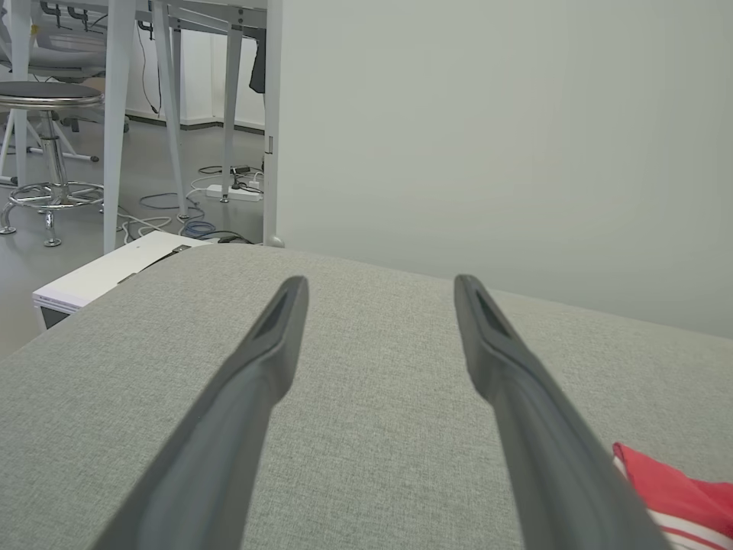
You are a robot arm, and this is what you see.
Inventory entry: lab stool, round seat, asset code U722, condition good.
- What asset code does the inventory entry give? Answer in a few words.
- U722
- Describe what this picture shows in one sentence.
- Two grey gripper fingers reach over a grey fabric-covered surface with a piece of red and white cloth at the right edge, a pale panel behind it, and a round stool, table legs and cables on the floor at the left.
- Taking depth into account, what's the distance between the stool at column 38, row 95 and the point at column 679, row 497? A rough figure will do.
- 1490 mm
- Find the real distance, not the image one, between the spot at pixel column 147, row 508 and the spot at pixel column 292, row 528. A rough figure will do.
- 196 mm
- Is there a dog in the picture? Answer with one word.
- No
- Is the spot at pixel column 304, row 130 set back farther from the camera than the point at column 679, row 497?
- yes
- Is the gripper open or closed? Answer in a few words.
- It is open.
